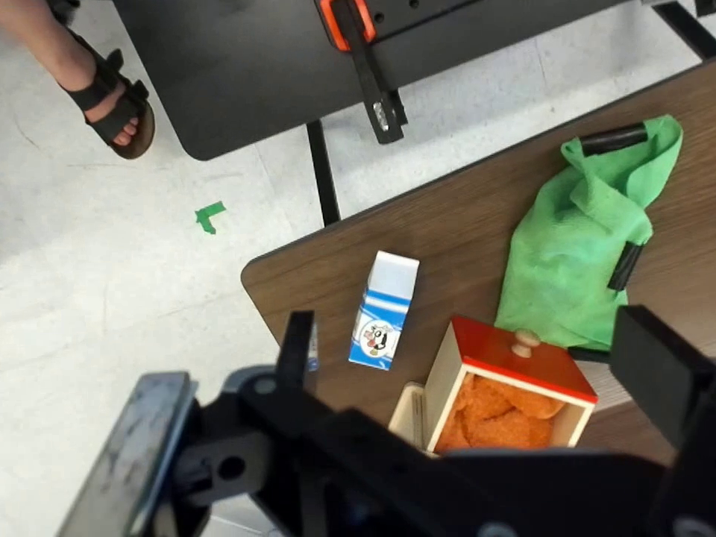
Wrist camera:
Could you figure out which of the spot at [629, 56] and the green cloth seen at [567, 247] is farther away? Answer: the spot at [629, 56]
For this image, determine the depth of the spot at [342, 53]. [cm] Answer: 41.4cm
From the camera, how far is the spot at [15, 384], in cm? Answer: 157.9cm
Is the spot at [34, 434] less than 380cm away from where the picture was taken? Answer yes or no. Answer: yes
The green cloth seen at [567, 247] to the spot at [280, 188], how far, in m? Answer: 0.893m
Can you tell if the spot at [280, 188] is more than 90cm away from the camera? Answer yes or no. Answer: yes
